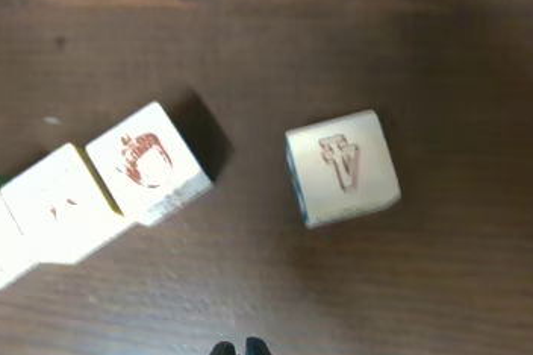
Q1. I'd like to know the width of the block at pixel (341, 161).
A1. 31 millimetres

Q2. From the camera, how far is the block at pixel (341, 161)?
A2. 157 millimetres

